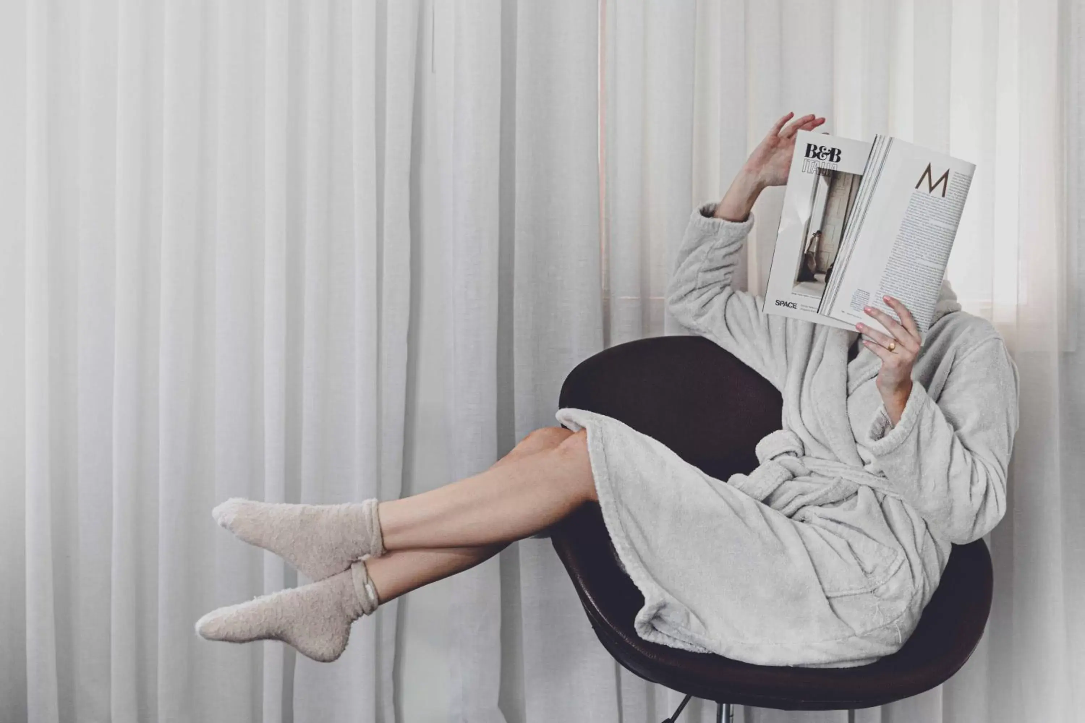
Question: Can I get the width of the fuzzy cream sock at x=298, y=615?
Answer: A gripper closing on the fuzzy cream sock at x=298, y=615 needs an opening of about 0.10 m.

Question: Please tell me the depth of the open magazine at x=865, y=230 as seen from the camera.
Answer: Looking through the camera, the open magazine at x=865, y=230 is about 1.56 m away.

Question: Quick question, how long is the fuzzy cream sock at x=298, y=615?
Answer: Along its longest axis, the fuzzy cream sock at x=298, y=615 measures 0.25 m.

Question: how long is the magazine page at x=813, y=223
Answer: Tip to tip, the magazine page at x=813, y=223 measures about 0.27 m.

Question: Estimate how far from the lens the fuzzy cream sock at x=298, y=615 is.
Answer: The photo places the fuzzy cream sock at x=298, y=615 at a depth of 1.54 m.

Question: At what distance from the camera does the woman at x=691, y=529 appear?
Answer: From the lens, the woman at x=691, y=529 is about 1.54 m away.

